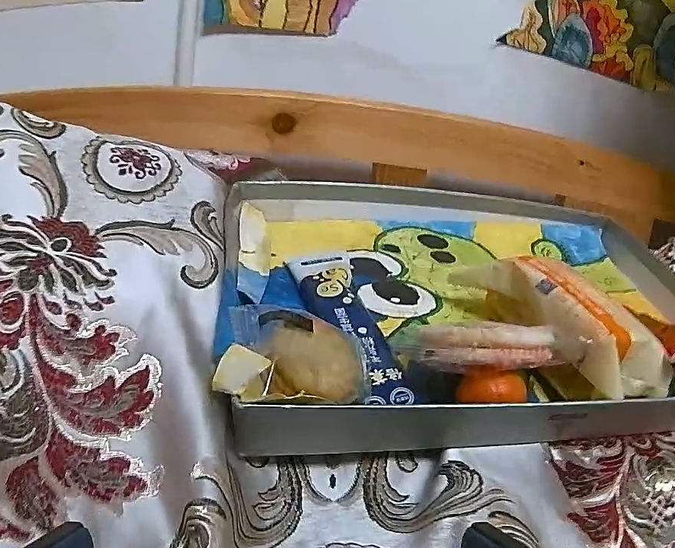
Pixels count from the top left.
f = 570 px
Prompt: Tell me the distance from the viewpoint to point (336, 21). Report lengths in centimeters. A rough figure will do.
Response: Somewhere near 51 centimeters.

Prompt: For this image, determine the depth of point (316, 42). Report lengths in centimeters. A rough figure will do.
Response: Roughly 52 centimeters.

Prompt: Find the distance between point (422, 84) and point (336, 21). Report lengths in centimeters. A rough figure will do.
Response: Straight line: 10 centimeters.

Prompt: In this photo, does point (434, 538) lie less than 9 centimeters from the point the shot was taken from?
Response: No

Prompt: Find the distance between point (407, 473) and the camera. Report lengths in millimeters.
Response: It's about 274 millimeters away.

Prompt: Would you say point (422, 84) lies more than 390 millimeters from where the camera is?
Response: Yes

